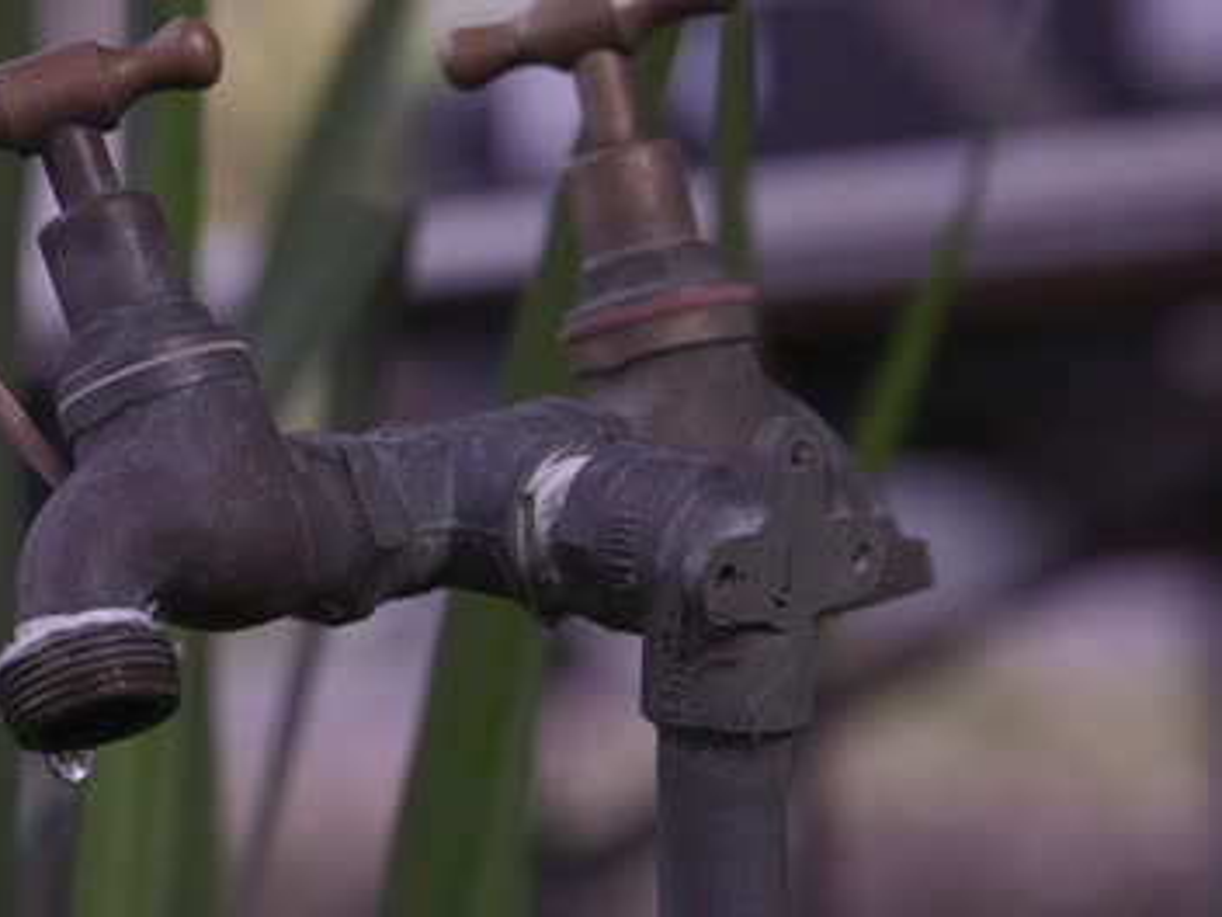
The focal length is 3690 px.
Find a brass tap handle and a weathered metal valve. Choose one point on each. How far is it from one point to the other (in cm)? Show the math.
Brass tap handle: pixel (53, 95), depth ≈ 57.5 cm
Weathered metal valve: pixel (91, 279), depth ≈ 58.1 cm
Gap in the image plane ≈ 2.9 cm
Depth gap = 58.1 - 57.5 = 0.6 cm
Total distance = √(gap in the image plane² + depth gap²) = √(2.9² + 0.6²) = 3.0 cm
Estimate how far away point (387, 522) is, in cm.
60.1
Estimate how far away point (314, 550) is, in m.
0.587
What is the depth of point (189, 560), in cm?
57.4
